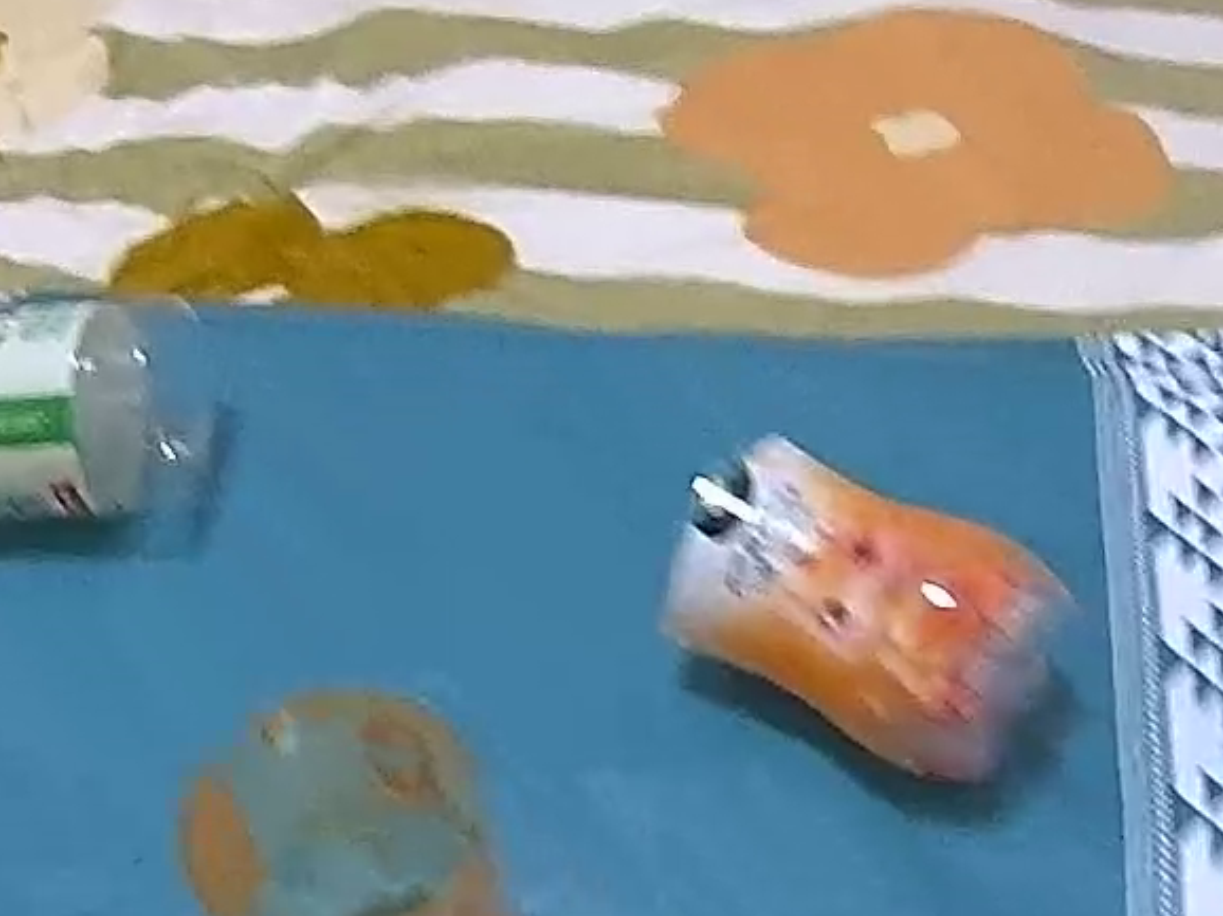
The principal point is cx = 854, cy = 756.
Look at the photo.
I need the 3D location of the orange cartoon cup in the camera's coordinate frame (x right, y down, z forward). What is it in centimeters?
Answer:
(1.2, 0.4, 35.7)
